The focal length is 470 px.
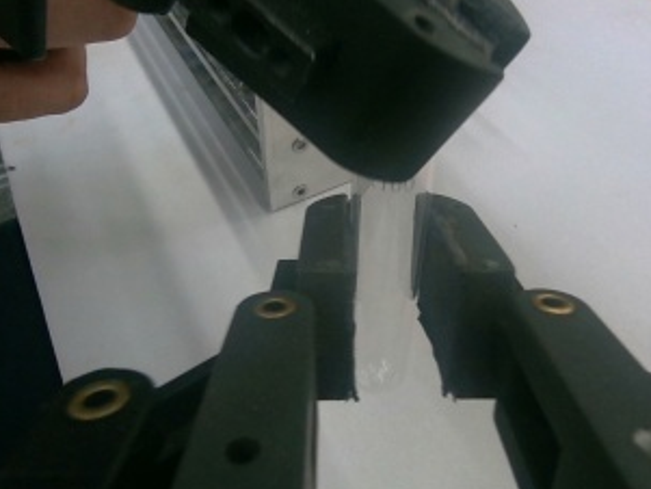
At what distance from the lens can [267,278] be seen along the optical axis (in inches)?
8.49

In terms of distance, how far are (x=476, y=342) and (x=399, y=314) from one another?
20mm

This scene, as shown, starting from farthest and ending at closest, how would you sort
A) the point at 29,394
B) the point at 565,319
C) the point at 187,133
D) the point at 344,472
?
the point at 187,133
the point at 29,394
the point at 344,472
the point at 565,319

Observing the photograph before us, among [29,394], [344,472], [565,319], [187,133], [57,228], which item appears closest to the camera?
[565,319]

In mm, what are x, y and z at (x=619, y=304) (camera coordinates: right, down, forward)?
(134, 27, 207)

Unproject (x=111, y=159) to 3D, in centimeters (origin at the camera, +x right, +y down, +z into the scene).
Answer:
(-11.6, -4.7, 26.2)

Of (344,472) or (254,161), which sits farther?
(254,161)

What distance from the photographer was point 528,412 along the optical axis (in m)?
0.066

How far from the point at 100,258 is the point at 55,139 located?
0.308 ft

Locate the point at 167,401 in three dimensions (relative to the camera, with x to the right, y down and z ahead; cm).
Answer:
(-2.1, 2.1, 6.5)

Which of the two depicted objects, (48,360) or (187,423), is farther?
(48,360)

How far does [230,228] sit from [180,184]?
0.135ft

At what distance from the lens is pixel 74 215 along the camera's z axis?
0.238 m

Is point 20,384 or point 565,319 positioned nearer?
point 565,319

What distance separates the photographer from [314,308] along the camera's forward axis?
0.255 ft

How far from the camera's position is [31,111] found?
0.130 meters

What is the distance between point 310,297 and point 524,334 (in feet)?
0.109

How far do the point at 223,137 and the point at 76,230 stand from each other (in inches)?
3.58

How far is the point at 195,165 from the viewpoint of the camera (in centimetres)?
25.9

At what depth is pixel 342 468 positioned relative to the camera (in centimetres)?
16.8

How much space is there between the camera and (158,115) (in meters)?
0.283

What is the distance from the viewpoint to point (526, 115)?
0.938ft
